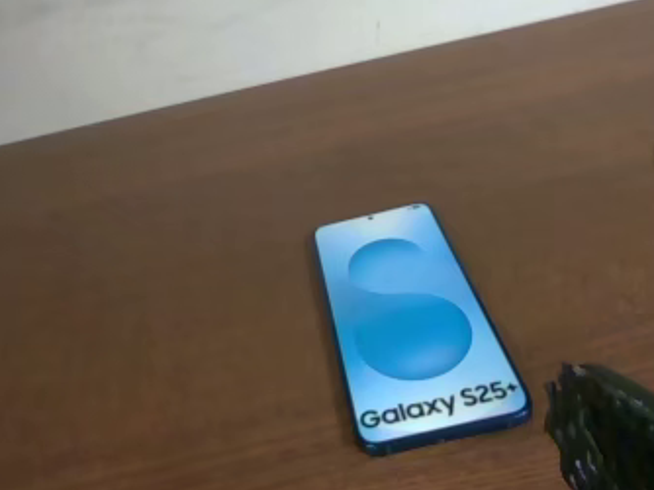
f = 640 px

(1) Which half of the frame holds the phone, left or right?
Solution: Right
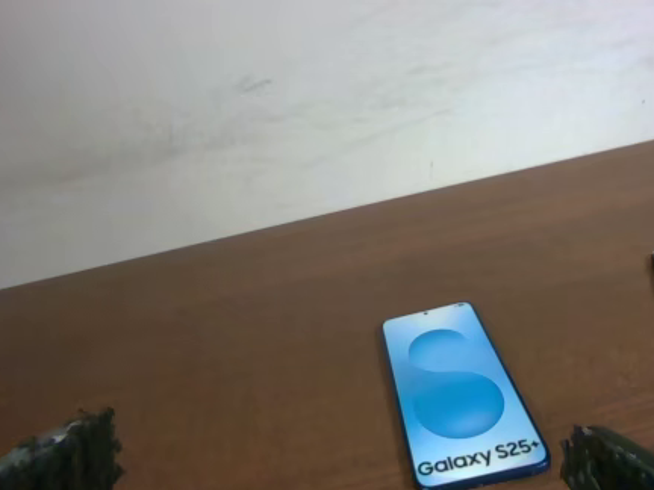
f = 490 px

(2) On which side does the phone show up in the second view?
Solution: Right
